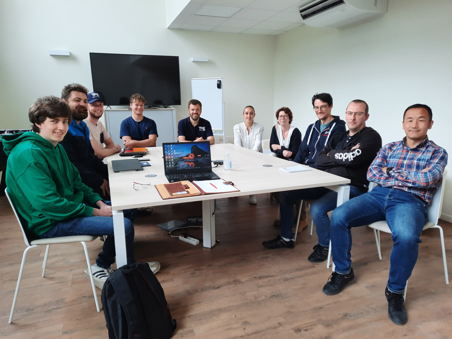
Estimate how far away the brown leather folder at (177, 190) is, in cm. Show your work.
Endpoints: (155, 185), (200, 193)
Physical size ≈ 28.5 cm
Size in the image = sqrt((200 - 155)^2 + (193 - 185)^2) = 46 px
Focal length ≈ 300 px
Depth = focal length * physical size / size in the image = 300 * 28.5 / 46 = 185.9 cm
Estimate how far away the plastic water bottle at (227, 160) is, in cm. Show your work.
Endpoints: (226, 150), (227, 170)
Physical size ≈ 16.6 cm
Size in the image = sqrt((227 - 226)^2 + (170 - 150)^2) = 20 px
Depth = focal length * physical size / size in the image = 300 * 16.6 / 20 = 249.0 cm
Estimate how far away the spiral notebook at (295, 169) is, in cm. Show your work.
Endpoints: (279, 167), (311, 170)
Physical size ≈ 25.9 cm
Size in the image = sqrt((311 - 279)^2 + (170 - 167)^2) = 32 px
Depth = focal length * physical size / size in the image = 300 * 25.9 / 32 = 242.8 cm
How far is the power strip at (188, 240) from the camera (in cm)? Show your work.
Endpoints: (178, 236), (199, 243)
Physical size ≈ 19.3 cm
Size in the image = sqrt((199 - 178)^2 + (243 - 236)^2) = 22 px
Depth = focal length * physical size / size in the image = 300 * 19.3 / 22 = 263.2 cm
